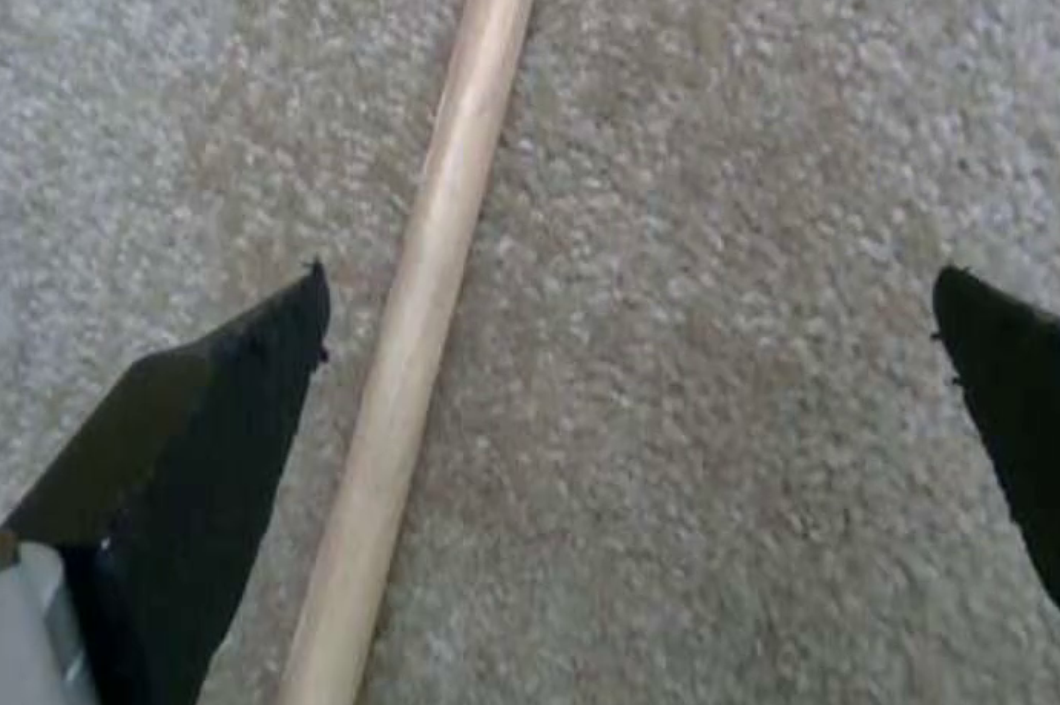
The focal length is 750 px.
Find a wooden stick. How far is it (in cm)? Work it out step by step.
Location: (352, 570)
Endpoints: (395, 278), (456, 294)
Size in the image = √((456 - 395)² + (294 - 278)²) = 63 px
True size ≈ 1.3 cm
Depth = focal length × true size / size in the image = 750 × 1.3 / 63 = 15.5 cm
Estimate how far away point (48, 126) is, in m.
0.202
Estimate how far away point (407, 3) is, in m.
0.185
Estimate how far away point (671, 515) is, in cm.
15.1
